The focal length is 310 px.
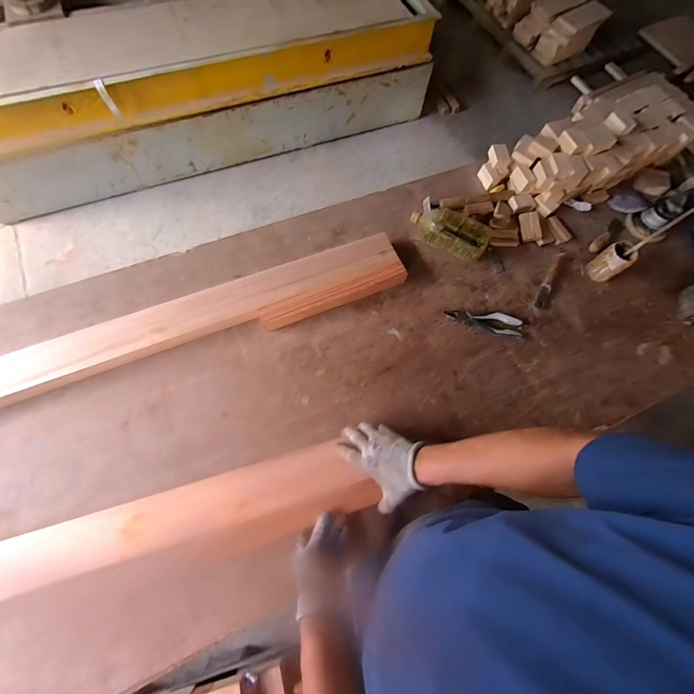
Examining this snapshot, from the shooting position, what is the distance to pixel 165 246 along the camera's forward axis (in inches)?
64.53

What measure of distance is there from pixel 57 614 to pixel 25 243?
1.810 metres

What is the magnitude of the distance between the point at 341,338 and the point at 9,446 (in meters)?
0.720

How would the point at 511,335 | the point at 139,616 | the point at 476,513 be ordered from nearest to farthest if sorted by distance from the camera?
1. the point at 476,513
2. the point at 139,616
3. the point at 511,335

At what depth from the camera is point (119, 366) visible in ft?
2.257

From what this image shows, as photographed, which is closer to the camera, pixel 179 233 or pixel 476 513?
pixel 476 513

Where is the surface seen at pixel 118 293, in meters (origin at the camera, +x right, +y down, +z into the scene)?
(-0.555, -0.130, 0.764)

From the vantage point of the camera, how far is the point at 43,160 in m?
1.446

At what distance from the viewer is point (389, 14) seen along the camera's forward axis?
1.509 meters

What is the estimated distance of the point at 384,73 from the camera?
170.3 cm

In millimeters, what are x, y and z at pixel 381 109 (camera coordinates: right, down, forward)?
(204, -1408, 1860)

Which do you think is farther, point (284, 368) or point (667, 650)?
point (284, 368)

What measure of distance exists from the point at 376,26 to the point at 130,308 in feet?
5.766

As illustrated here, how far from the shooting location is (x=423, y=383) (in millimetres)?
741

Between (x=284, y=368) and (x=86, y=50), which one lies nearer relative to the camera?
(x=284, y=368)

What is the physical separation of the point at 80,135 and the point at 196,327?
1.413 meters

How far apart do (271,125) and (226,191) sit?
0.433 m

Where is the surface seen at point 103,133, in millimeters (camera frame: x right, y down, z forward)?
(-1106, -972, 1429)

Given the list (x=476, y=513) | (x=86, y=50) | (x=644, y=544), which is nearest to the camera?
(x=644, y=544)

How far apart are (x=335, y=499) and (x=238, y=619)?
0.846 feet

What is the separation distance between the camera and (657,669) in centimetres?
15.1

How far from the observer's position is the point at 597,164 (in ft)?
2.801

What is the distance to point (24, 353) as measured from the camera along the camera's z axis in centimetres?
65.9
